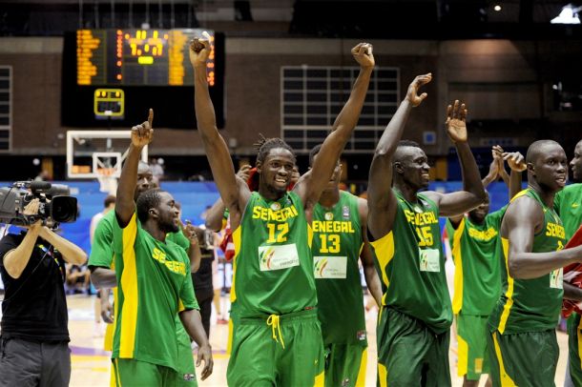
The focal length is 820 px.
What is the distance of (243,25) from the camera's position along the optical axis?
896 inches

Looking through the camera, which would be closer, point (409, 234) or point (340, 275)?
point (409, 234)

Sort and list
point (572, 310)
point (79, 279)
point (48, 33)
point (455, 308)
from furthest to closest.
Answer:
1. point (48, 33)
2. point (79, 279)
3. point (455, 308)
4. point (572, 310)

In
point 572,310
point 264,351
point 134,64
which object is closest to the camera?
point 264,351

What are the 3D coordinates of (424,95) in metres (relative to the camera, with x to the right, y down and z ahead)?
(0.76, -0.56, 4.64)

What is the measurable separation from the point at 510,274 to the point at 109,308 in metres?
3.02

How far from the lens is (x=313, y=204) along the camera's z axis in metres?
4.60

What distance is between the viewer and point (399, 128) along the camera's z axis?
14.5 ft

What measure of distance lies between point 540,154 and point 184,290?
2.28 metres

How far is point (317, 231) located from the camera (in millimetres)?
5621

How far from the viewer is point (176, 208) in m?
5.14

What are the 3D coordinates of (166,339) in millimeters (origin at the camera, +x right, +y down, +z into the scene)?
(-704, 828, 4609)

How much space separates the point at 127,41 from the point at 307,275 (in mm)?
9774

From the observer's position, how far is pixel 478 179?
4.98 meters

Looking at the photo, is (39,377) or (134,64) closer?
(39,377)

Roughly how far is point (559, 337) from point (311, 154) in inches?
262

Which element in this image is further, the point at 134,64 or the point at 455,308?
the point at 134,64

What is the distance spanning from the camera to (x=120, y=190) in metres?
4.32

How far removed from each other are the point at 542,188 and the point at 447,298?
0.89 metres

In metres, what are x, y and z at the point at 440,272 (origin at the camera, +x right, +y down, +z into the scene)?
(0.85, 0.45, 4.66)

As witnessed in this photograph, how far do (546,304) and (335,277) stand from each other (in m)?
1.45

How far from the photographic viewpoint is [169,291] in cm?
476

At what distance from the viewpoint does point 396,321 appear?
15.0ft
